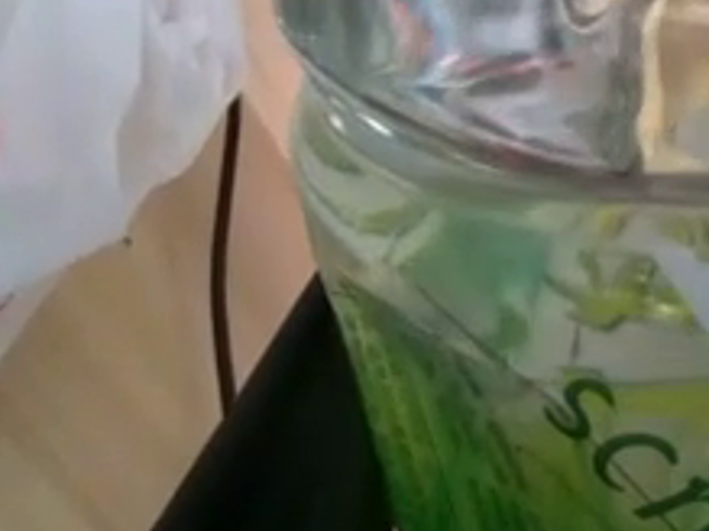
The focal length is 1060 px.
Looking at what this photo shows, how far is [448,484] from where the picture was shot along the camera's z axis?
0.09m

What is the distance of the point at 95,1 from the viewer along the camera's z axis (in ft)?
1.00

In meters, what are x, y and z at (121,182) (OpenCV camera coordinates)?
(-0.052, -0.019, 0.266)

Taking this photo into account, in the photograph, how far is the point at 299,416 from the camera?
0.326 feet

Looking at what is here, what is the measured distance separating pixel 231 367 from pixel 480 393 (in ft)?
0.92

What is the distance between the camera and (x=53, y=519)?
0.26m

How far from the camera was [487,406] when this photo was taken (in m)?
0.08

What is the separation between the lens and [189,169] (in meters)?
0.42

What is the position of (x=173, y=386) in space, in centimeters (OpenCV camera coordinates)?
(-5.1, 3.6, 33.0)

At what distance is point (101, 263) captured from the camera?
1.098 ft

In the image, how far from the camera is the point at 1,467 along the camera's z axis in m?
0.26

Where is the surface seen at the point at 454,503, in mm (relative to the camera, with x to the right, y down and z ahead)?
(8, 19, 86)

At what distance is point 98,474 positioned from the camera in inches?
11.12
